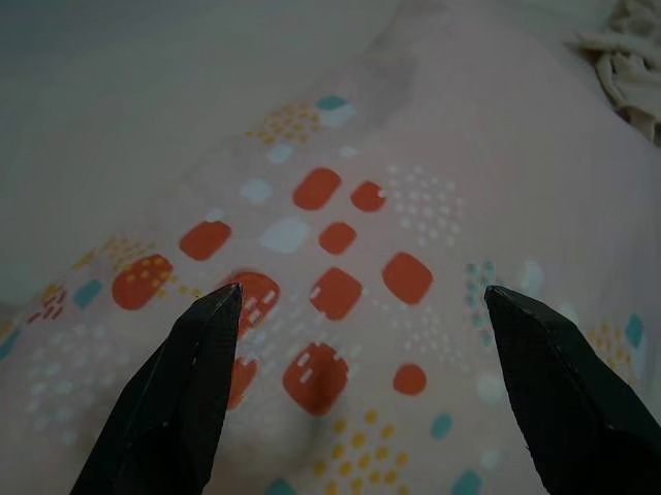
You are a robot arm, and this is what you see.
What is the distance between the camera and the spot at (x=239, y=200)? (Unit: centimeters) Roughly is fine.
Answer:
Approx. 28 cm
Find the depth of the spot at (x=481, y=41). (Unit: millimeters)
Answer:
Approx. 411 mm
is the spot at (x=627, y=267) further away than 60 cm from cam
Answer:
Nope
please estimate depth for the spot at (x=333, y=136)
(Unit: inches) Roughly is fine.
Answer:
Approx. 12 in
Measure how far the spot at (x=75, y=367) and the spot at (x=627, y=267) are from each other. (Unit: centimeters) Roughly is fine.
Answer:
Approx. 39 cm
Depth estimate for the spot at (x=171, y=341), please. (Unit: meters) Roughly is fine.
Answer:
Approx. 0.08 m
